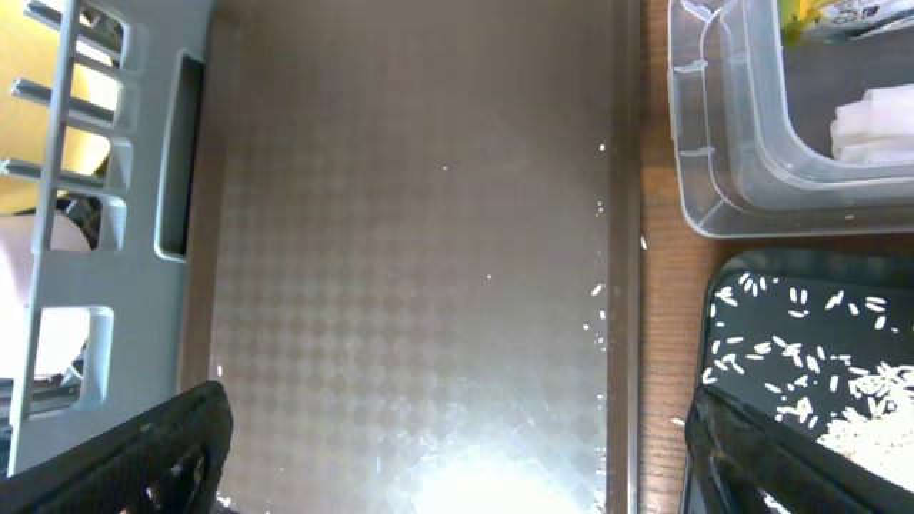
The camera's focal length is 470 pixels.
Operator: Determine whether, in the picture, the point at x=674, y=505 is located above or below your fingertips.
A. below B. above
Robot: A
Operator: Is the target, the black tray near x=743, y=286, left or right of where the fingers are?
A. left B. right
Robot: B
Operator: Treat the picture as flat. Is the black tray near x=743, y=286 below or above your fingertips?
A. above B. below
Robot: A
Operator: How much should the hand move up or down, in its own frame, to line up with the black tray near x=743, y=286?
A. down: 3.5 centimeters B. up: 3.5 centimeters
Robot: A
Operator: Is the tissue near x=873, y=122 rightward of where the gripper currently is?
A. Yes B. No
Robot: A
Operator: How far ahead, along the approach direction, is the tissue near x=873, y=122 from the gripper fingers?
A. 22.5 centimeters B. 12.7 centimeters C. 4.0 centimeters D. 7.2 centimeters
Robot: B
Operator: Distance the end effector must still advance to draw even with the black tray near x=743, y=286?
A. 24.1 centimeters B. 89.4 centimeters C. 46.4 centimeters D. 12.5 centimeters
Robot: D
